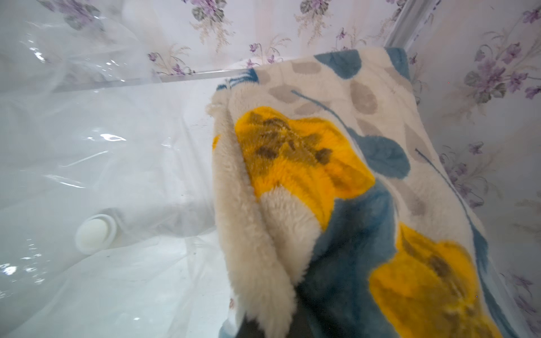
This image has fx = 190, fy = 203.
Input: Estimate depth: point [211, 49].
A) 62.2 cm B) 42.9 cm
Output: B) 42.9 cm
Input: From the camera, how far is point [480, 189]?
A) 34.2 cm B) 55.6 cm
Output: A) 34.2 cm
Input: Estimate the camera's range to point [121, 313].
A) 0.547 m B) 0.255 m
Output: B) 0.255 m
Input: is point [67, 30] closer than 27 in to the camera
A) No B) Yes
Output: B) Yes
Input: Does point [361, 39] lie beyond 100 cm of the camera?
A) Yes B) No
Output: B) No
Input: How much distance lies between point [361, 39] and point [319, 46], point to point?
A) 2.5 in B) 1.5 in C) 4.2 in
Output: C) 4.2 in
